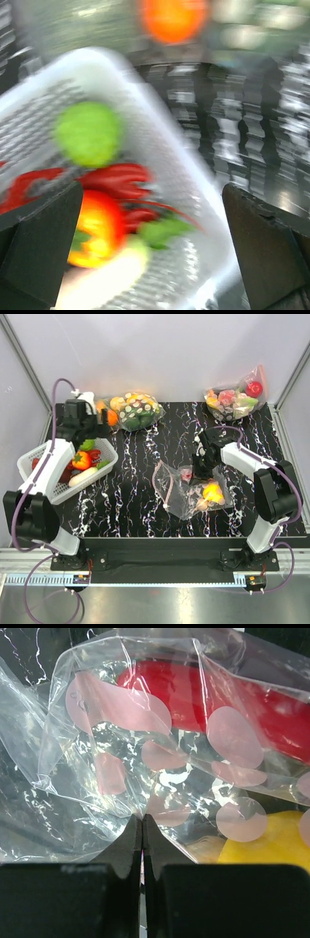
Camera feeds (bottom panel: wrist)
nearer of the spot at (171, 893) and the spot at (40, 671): spot at (171, 893)
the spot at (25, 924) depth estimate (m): 0.028
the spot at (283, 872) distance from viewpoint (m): 0.033
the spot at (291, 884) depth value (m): 0.032
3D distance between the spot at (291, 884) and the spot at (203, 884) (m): 0.011
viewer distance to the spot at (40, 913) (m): 0.029
